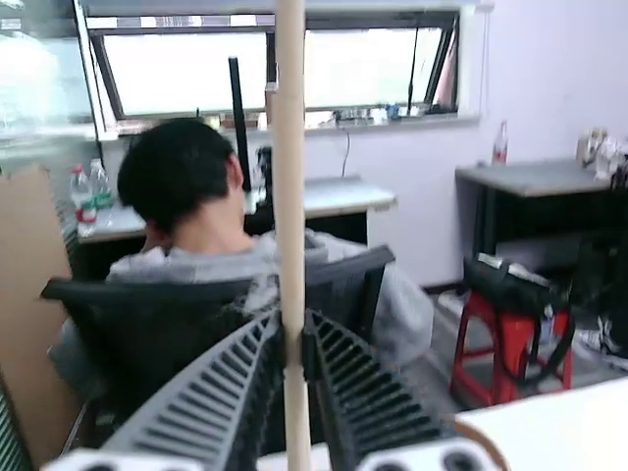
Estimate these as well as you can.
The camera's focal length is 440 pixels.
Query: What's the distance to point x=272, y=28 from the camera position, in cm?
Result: 204.1 centimeters.
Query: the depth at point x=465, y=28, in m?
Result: 2.129 meters.
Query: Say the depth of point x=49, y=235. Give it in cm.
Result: 125.2 centimeters.
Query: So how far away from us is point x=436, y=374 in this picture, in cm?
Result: 186.5 centimeters.
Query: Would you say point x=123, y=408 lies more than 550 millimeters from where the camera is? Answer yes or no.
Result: Yes.
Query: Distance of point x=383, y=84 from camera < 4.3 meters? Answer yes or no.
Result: Yes.
